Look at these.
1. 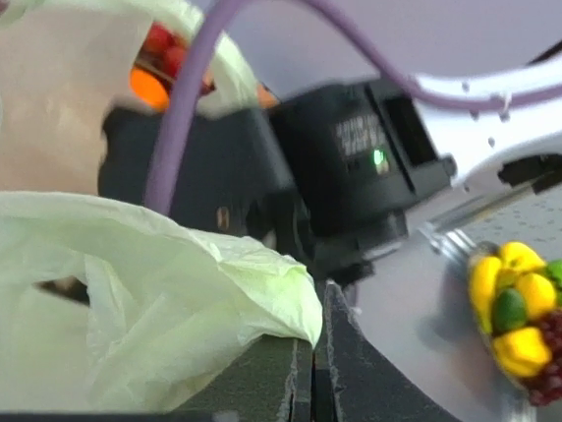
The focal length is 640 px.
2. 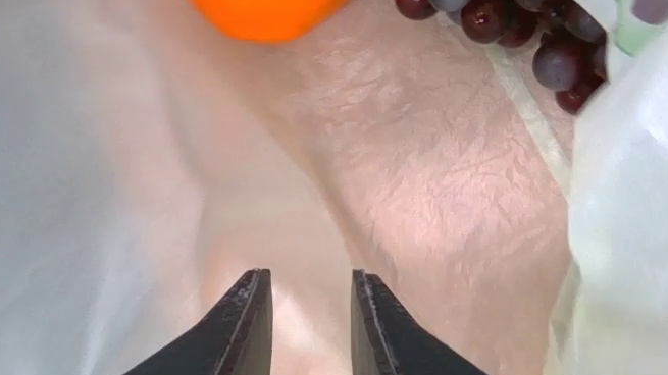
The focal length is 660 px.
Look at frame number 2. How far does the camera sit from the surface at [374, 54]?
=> Roughly 30.9 cm from the viewpoint.
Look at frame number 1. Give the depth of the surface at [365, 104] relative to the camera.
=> The camera is 30.1 cm from the surface at [365, 104].
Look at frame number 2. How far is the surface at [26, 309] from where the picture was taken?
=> Close to 37.0 cm.
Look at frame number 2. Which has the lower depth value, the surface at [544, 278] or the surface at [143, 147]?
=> The surface at [544, 278] is closer to the camera.
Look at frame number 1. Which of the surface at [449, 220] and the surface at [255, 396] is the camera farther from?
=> The surface at [449, 220], I'd say.
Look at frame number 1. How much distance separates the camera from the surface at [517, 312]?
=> 96.2 cm or so.
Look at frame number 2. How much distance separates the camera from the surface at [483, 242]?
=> About 30.1 cm from the camera.
